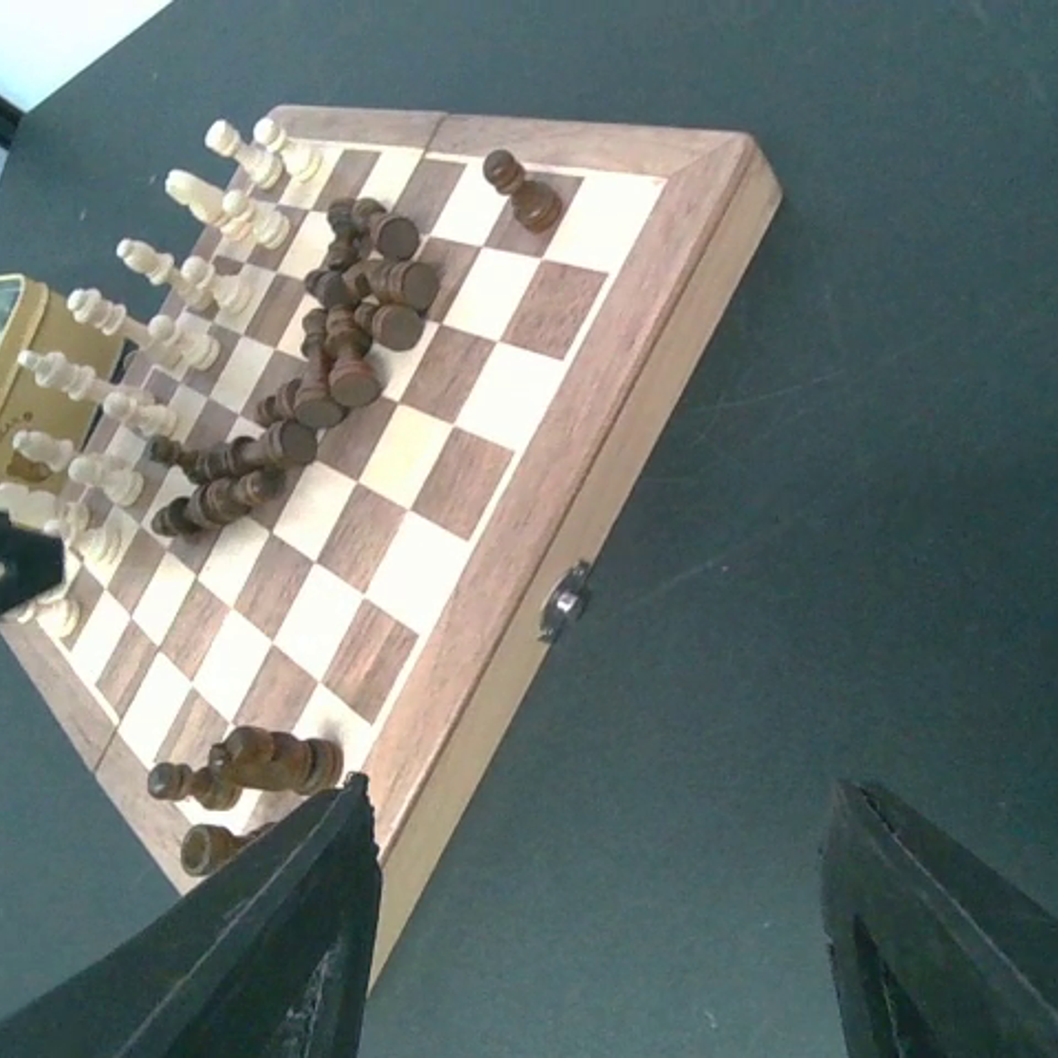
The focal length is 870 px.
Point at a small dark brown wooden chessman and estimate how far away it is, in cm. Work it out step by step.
Position in the image: (534, 203)
Endpoints: (487, 156), (554, 223)
Apparent size = √((554 − 487)² + (223 − 156)²) = 95 px
True size ≈ 2.9 cm
Distance from the camera = focal length × true size / apparent size = 870 × 2.9 / 95 = 26.6 cm
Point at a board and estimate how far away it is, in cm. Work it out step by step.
Position in the image: (358, 616)
Endpoints: (156, 856), (537, 122)
Apparent size = √((537 − 156)² + (856 − 122)²) = 827 px
True size ≈ 28.4 cm
Distance from the camera = focal length × true size / apparent size = 870 × 28.4 / 827 = 29.9 cm
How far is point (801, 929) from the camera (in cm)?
19.6
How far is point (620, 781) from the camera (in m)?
0.23
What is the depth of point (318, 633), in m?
0.28
